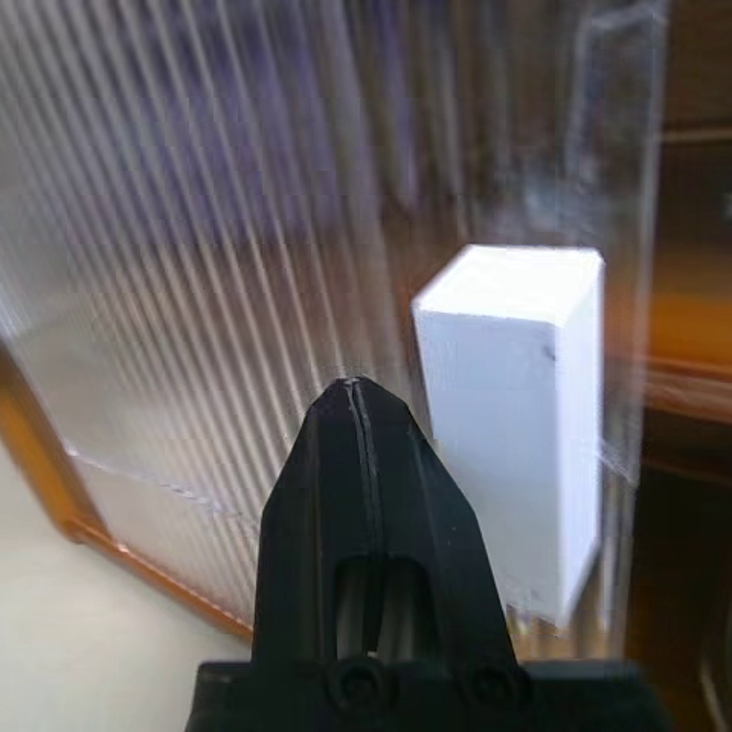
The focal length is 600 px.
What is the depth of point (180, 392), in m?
0.178
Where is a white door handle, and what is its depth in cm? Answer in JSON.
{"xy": [516, 412], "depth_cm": 8.1}
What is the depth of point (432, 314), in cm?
8.2
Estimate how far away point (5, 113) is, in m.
0.157
